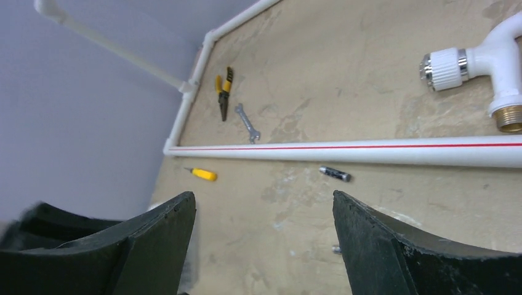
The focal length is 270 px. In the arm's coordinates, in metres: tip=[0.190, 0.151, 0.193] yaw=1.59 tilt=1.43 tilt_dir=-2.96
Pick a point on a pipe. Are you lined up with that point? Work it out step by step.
Pipe: pixel (477, 150)
Where the gripper would land if it went straight down: (401, 244)
Error right in the picture ≈ 0.086 m
Error up in the picture ≈ 0.054 m
Picture right, in the arm's axes = (cos(yaw), sin(yaw)) = (cos(1.59), sin(1.59)) = (-0.019, 1.000)
Picture up, in the arm's axes = (-sin(yaw), cos(yaw)) = (-1.000, -0.019)
Move = error right × picture right + error up × picture up = 0.086 × (-0.019, 1.000) + 0.054 × (-1.000, -0.019) = (-0.056, 0.085) m
Goal = tip + move = (0.190, 0.151) + (-0.056, 0.085) = (0.134, 0.236) m
Distance to move = √((-0.056)² + 0.085²) = 0.102 m
Lined up (within 0.02 m)? 0.102 ≥ 0.02, so no
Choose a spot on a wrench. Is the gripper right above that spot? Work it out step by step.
Wrench: pixel (254, 133)
Where the gripper would land if it went straight down: (401, 244)
Error right in the picture ≈ -0.207 m
Error up in the picture ≈ 0.229 m
Picture right, in the arm's axes = (cos(yaw), sin(yaw)) = (cos(1.59), sin(1.59)) = (-0.019, 1.000)
Picture up, in the arm's axes = (-sin(yaw), cos(yaw)) = (-1.000, -0.019)
Move = error right × picture right + error up × picture up = -0.207 × (-0.019, 1.000) + 0.229 × (-1.000, -0.019) = (-0.225, -0.211) m
Goal = tip + move = (0.190, 0.151) + (-0.225, -0.211) = (-0.035, -0.060) m
Distance to move = √((-0.225)² + (-0.211)²) = 0.308 m
Lined up (within 0.02 m)? 0.308 ≥ 0.02, so no
